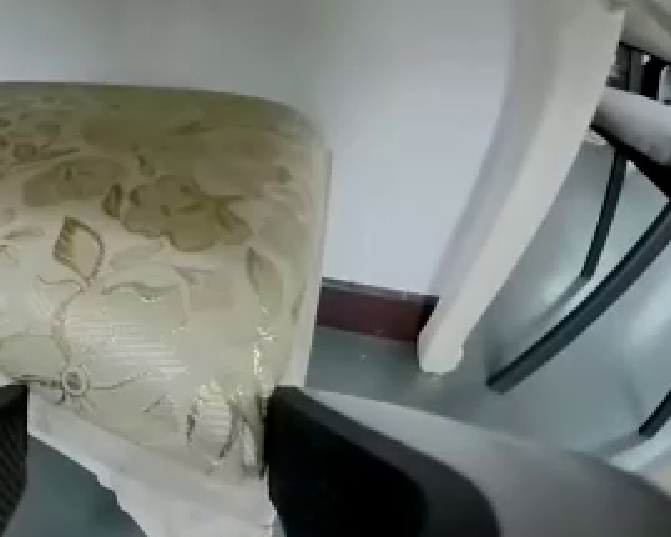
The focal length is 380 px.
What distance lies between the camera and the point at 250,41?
1.250 ft

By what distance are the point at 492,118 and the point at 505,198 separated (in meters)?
0.096

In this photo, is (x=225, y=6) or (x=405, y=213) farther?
(x=405, y=213)

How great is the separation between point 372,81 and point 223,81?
6.97 inches

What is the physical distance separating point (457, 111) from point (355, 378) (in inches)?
17.44

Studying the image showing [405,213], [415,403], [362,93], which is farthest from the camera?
[415,403]

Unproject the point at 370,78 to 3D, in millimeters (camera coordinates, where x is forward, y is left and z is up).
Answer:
(426, -52, 212)

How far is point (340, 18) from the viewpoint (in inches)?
14.84

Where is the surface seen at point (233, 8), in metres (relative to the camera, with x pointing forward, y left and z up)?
(0.353, 0.090, 0.286)

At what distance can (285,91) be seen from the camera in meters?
0.426

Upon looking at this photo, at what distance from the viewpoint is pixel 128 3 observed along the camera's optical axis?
1.067 ft

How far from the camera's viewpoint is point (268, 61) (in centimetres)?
39.9

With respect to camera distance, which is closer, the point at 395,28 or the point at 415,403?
the point at 395,28

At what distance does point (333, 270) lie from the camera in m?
0.630

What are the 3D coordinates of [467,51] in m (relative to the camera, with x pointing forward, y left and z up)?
(0.413, -0.165, 0.230)

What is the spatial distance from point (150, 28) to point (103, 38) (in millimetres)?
68

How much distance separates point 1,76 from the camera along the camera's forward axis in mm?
345

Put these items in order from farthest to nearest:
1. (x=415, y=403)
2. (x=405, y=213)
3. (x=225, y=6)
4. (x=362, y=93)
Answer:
(x=415, y=403) > (x=405, y=213) > (x=362, y=93) > (x=225, y=6)

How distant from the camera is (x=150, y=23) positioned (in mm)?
347

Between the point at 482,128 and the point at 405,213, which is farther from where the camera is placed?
the point at 405,213

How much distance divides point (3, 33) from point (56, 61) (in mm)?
97

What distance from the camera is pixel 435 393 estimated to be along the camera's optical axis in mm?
692

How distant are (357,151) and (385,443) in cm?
45.2
